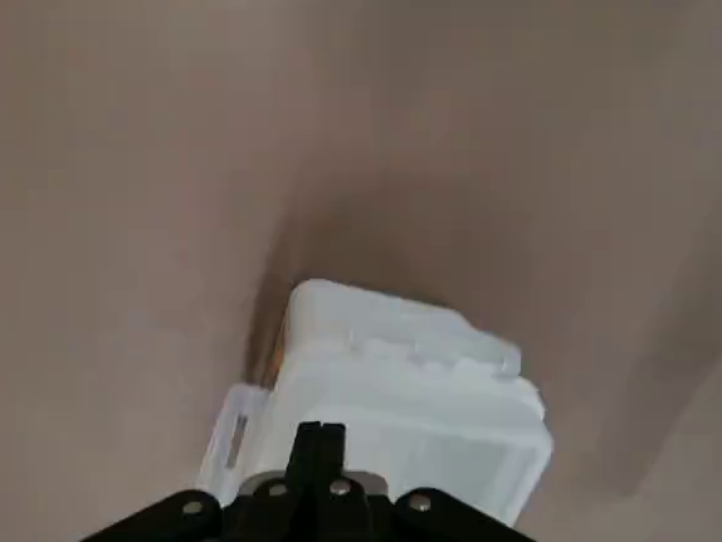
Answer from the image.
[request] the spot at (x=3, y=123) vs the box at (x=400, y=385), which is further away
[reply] The spot at (x=3, y=123)
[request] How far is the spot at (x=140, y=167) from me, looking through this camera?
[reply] 29.6 cm
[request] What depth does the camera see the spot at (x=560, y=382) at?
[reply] 40.7 cm
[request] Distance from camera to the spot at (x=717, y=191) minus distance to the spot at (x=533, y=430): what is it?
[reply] 11.3 cm
